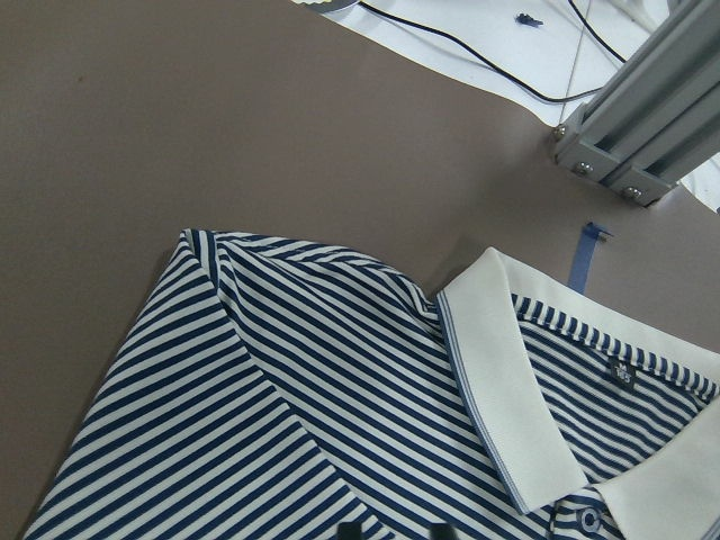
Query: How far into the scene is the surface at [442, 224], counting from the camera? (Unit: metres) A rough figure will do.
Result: 0.28
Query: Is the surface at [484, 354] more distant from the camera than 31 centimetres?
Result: no
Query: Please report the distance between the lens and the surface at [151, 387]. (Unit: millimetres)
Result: 207
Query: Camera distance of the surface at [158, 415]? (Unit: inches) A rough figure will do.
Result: 8
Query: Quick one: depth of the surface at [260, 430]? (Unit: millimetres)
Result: 211
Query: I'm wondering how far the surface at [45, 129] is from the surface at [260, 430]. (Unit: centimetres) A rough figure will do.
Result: 17
